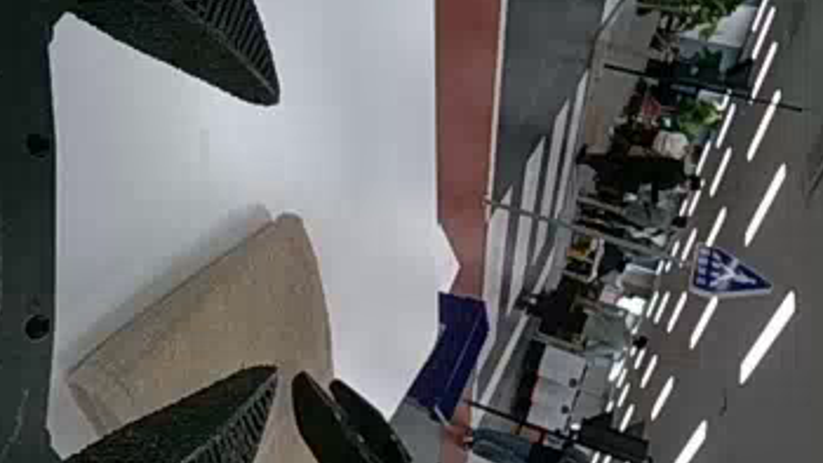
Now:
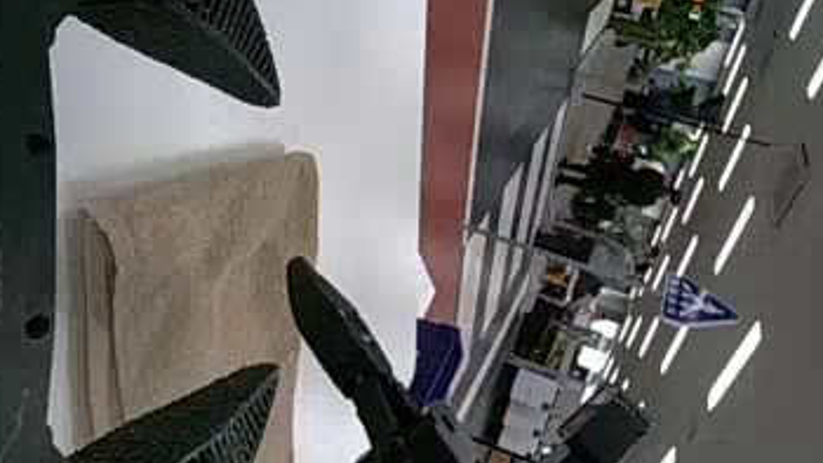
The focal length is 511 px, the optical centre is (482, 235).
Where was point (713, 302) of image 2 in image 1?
[745, 271]
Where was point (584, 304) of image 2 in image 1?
[610, 280]
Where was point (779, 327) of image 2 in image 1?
[816, 296]
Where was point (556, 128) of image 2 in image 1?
[577, 100]
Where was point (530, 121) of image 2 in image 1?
[550, 93]
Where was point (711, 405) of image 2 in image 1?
[742, 378]
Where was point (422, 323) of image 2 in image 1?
[445, 297]
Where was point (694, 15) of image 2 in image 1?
out of view
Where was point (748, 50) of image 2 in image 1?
[778, 12]
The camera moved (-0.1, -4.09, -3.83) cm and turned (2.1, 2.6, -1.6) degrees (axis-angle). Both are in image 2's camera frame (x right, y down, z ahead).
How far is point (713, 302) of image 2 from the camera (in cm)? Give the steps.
Match in image 1: (745, 271)
Lens distortion: small
Corrected for the turn = (745, 271) rotated by (-2.1, -2.6, 1.6) degrees = (716, 296)
Disparity in y = 296 - 302 = -6 px, too small to triangulate
Depth: about 328.1 cm
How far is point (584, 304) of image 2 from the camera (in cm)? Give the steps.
Match in image 1: (610, 280)
Lens distortion: small
Corrected for the turn = (610, 280) rotated by (-2.1, -2.6, 1.6) degrees = (585, 302)
Disparity in y = 302 - 304 = -2 px, too small to triangulate
Depth: about 914.9 cm
